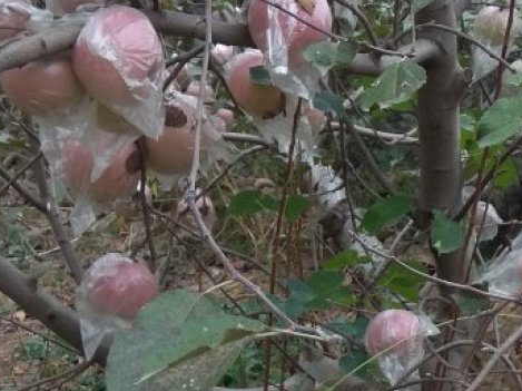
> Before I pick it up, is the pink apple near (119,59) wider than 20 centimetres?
no
